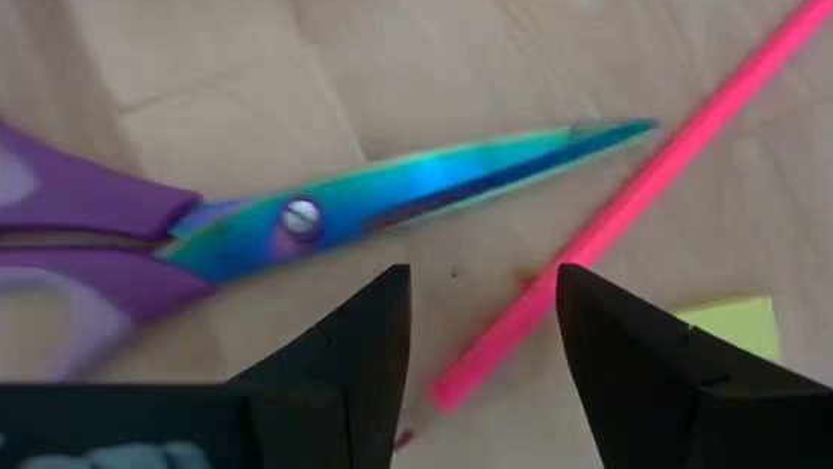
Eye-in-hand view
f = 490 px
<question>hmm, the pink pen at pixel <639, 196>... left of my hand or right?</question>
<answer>right</answer>
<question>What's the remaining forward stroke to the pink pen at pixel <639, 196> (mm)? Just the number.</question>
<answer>26</answer>
